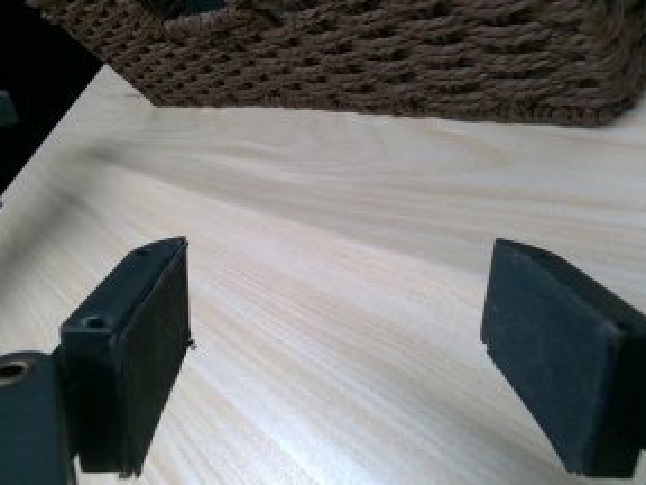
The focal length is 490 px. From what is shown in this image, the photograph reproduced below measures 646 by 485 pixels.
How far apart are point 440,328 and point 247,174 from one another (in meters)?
0.16

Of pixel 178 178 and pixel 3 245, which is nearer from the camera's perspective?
pixel 178 178

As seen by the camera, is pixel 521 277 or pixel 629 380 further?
pixel 521 277

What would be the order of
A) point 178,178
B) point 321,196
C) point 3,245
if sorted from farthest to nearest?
point 3,245 > point 178,178 > point 321,196

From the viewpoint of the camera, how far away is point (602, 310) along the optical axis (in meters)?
0.07

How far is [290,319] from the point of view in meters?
0.20

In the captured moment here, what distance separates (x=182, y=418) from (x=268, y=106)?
190mm

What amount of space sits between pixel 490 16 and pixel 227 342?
161 mm

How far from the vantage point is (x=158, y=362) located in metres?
0.08

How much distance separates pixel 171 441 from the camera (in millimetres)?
205

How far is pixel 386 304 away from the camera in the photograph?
180 millimetres

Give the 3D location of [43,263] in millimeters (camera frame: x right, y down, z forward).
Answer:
(-230, 18, 383)

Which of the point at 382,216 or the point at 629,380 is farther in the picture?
the point at 382,216

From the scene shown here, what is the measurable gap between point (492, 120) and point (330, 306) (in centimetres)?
9.6

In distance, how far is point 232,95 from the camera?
1.034 ft

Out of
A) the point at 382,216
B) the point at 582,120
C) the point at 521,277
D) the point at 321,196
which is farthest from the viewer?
the point at 321,196

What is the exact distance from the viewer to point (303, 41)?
216 millimetres

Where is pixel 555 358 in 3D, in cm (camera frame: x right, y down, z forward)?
(3.6, 1.8, 7.9)

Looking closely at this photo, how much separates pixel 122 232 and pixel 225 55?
14.4 cm

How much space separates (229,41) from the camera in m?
0.26

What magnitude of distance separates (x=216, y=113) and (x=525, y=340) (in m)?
0.30

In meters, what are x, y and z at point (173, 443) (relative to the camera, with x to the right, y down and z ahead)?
(-0.064, 0.085, 0.204)

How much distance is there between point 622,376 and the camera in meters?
0.07
